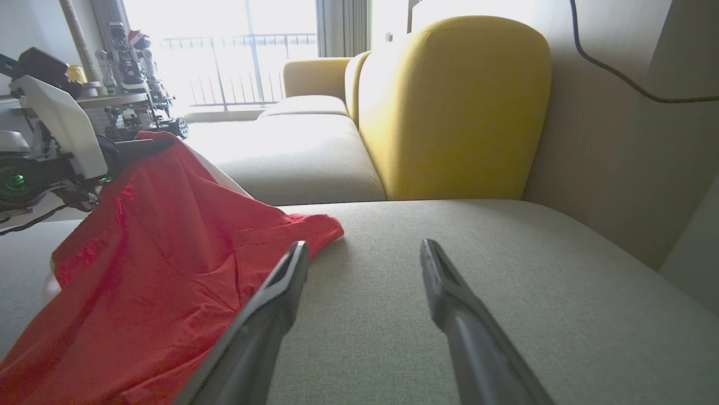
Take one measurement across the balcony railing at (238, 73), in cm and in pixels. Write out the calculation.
Actual size ~ 74.5 cm
Opposite edges: (236, 36), (240, 104)
Apparent size = sqrt((240 - 236)**2 + (104 - 36)**2) = 68 px
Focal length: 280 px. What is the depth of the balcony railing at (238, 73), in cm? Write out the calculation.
Distance = focal length * actual size / apparent size = 280 * 74.5 / 68 = 306.8 cm
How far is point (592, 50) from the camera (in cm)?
42.2
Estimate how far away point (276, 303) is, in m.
0.08
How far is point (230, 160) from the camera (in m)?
0.76
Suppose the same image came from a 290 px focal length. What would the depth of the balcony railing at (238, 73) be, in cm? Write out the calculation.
Distance = focal length * actual size / apparent size = 290 * 74.5 / 68 = 317.7 cm
